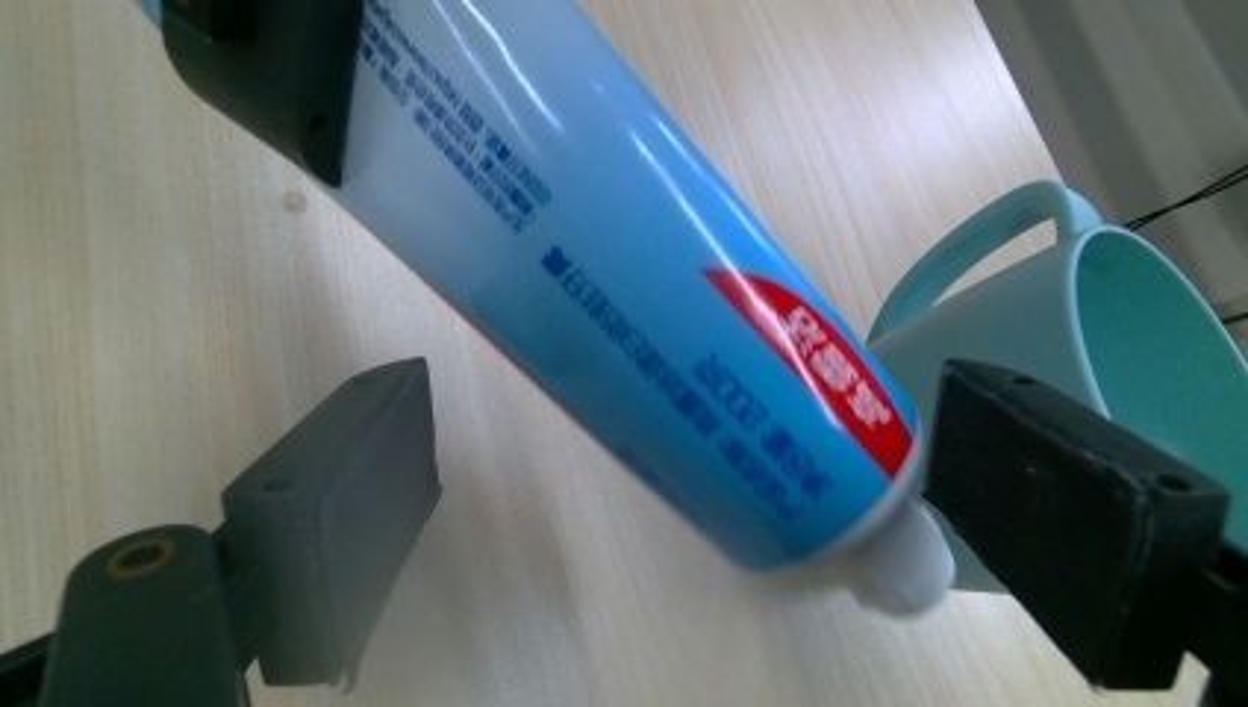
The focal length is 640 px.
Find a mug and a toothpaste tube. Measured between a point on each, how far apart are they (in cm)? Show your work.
Mug: pixel (1158, 372), depth ≈ 17.9 cm
Toothpaste tube: pixel (531, 184), depth ≈ 7.6 cm
Gap in the image plane ≈ 16.4 cm
Depth gap = 17.9 − 7.6 = 10.3 cm
Total distance = √(gap in the image plane² + depth gap²) = √(16.4² + 10.3²) = 19.4 cm
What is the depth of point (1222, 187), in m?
1.061
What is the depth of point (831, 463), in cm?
8.0
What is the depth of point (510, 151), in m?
0.075
